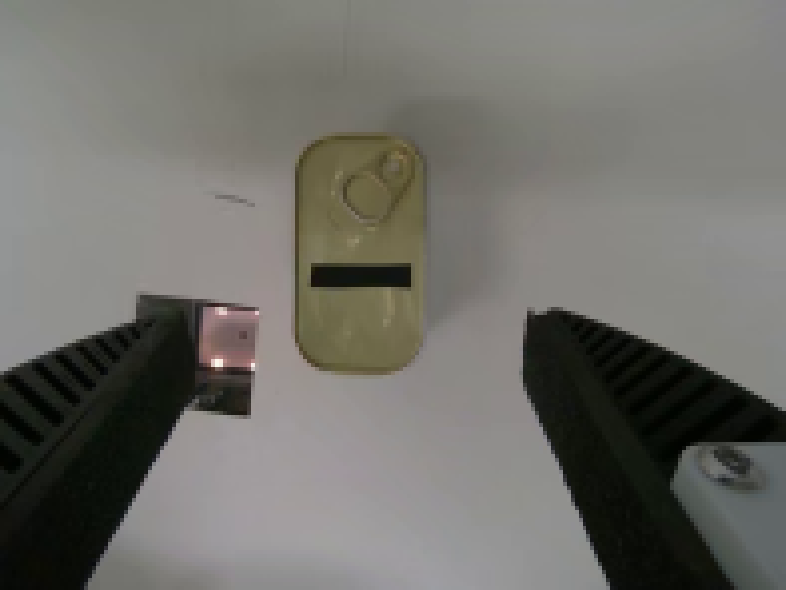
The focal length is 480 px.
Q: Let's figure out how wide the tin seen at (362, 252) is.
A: 0.055 m
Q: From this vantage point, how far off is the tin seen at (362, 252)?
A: 0.204 m
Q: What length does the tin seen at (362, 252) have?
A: 0.100 m
